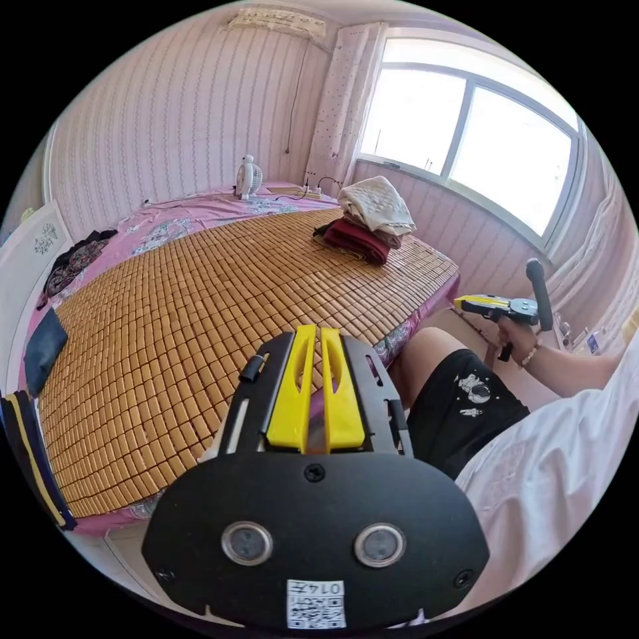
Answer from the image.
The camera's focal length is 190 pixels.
Query: Assess if pixel [408, 370] is at a larger distance from the camera than pixel [448, 436].
Result: yes
Query: Estimate how far from the lens pixel [297, 309] is. [centimetres]
Result: It's roughly 50.7 cm from the lens.
Query: Which is at a greater distance from the camera, pixel [444, 263] or pixel [271, 184]?
Result: I think pixel [271, 184].
Query: Camera-to-pixel [347, 182] range in centimetres?
Result: 176.3 cm.
